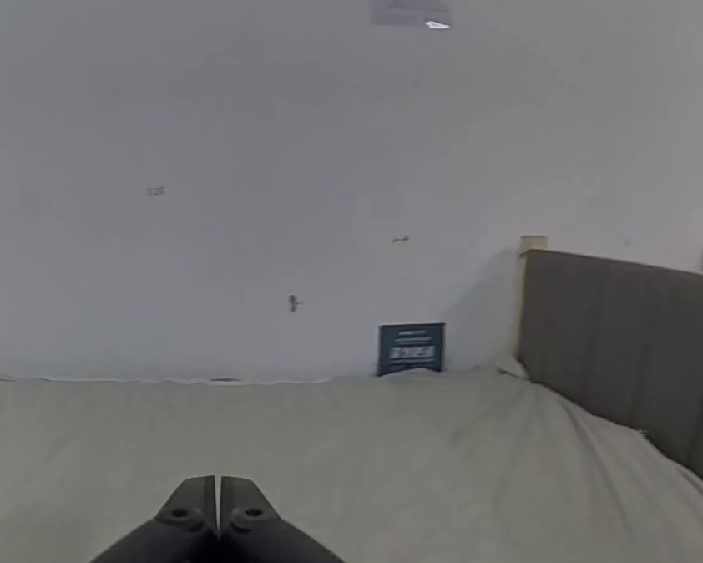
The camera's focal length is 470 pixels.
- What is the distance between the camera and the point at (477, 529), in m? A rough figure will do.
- Roughly 0.54 meters.
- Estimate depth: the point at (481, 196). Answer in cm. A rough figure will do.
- 123 centimeters.
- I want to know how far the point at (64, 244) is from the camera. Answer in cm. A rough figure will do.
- Roughly 104 centimeters from the viewpoint.
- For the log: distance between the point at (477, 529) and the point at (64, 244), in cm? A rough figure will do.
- Straight line: 110 centimeters.
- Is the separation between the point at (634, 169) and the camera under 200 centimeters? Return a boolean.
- true
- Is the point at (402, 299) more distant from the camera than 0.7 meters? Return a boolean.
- true
